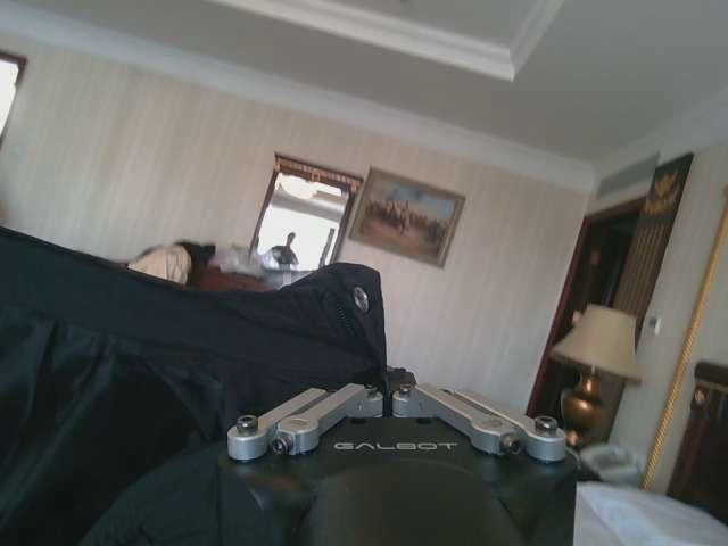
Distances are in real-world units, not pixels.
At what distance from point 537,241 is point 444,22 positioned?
1874 mm

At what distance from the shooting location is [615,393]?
7.858ft

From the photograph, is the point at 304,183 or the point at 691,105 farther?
the point at 304,183

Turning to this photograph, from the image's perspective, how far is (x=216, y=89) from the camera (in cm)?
379.2

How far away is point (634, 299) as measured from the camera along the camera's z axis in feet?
8.251

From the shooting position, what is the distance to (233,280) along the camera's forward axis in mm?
3223

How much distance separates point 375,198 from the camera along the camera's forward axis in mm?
3681

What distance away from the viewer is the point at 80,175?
12.568ft

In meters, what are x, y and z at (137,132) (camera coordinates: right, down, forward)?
(-1.914, -1.245, 3.816)

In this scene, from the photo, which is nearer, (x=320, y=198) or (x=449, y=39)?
(x=449, y=39)

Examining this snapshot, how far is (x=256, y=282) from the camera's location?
3.241 m

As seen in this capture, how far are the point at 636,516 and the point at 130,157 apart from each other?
4.140 metres

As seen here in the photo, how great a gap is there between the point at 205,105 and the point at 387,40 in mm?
1854

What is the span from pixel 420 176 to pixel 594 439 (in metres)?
2.287

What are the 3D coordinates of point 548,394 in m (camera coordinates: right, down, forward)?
(1.480, 0.918, 3.456)

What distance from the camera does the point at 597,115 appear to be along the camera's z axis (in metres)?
2.791

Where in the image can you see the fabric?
(135, 341)

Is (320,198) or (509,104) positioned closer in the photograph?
(509,104)
